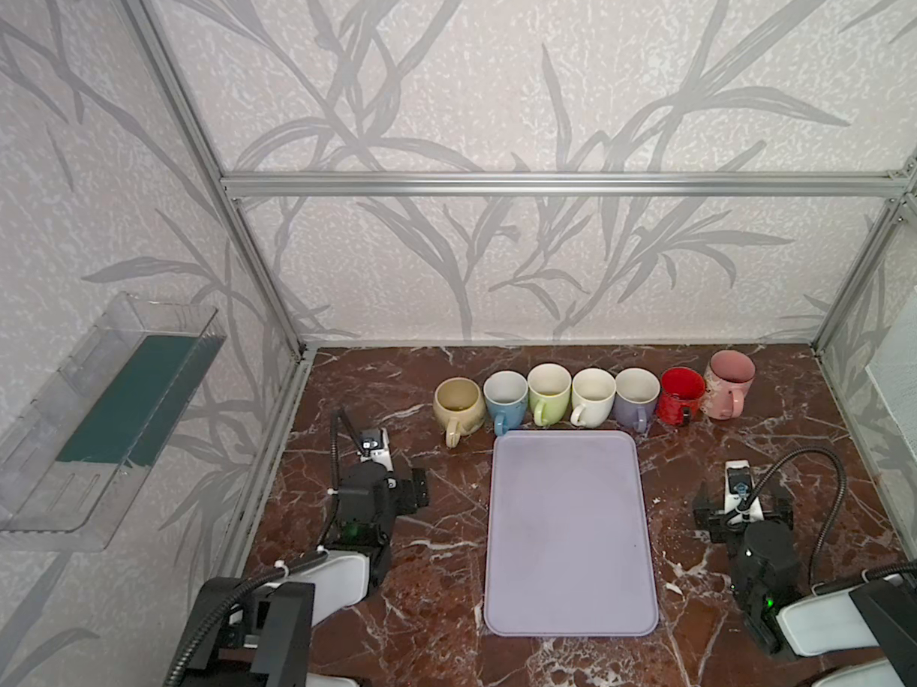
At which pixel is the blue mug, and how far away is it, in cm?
(505, 391), 106.4 cm
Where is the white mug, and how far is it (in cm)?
(593, 389), 107.6 cm
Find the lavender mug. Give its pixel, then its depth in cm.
(637, 388), 107.9 cm
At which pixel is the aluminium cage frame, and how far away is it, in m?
(236, 185), 0.959 m
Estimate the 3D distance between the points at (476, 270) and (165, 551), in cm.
72.8
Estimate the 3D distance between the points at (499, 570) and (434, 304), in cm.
58.8
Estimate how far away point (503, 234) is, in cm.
107.3
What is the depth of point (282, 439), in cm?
110.2
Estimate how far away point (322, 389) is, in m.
1.163
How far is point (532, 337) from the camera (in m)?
1.273
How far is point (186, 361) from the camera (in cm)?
70.9
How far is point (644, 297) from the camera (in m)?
1.198
